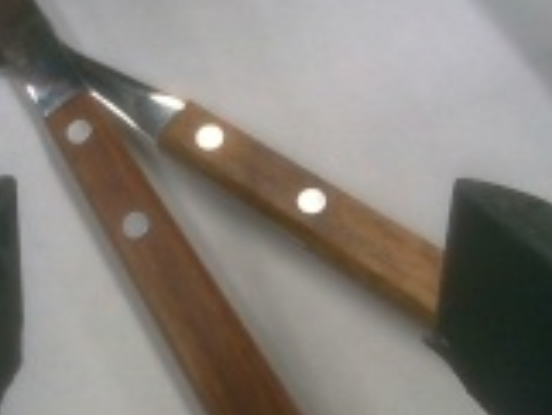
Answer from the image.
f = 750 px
What distance separates the spot at (8, 286) from the camera? A rough figure will do.
90 millimeters
What distance separates the spot at (485, 238) from the camera? A rough figure will do.
95 millimeters
What distance separates the spot at (176, 114) from the camera? A rough figure will do.
172 millimeters
What distance separates the spot at (200, 344) from the camera? A rough figure will do.
151 millimeters
What distance separates the spot at (15, 32) from the camera? A rough figure will do.
182 millimeters
What distance separates the spot at (56, 135) from the camera? A rough figure will do.
169 millimeters
